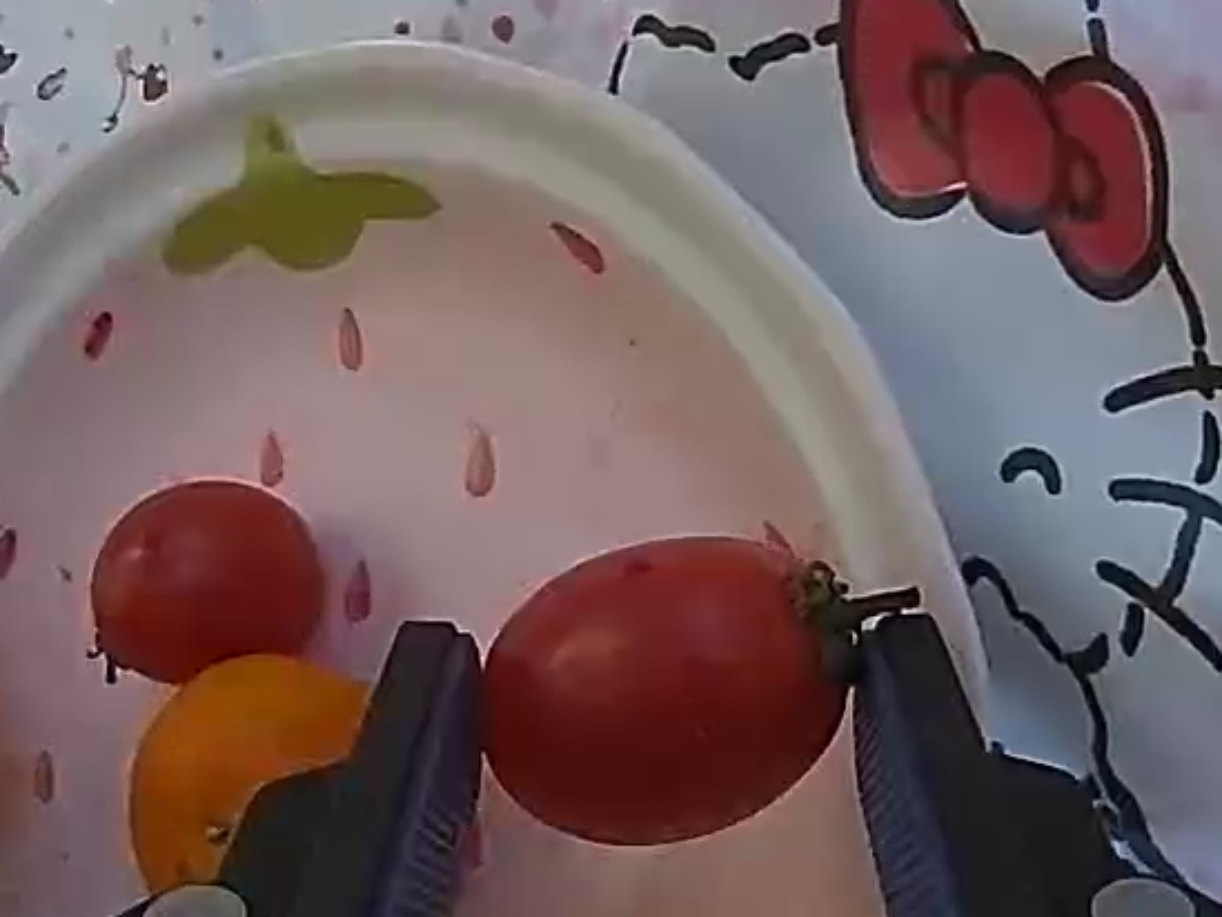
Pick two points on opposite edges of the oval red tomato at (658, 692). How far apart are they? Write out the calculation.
Actual size ≈ 2.8 cm
Opposite edges: (619, 548), (698, 838)
Size in the image = √((698 − 619)² + (838 − 548)²) = 301 px
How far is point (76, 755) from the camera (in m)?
0.212
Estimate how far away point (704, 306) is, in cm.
16.3
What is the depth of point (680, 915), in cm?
16.2
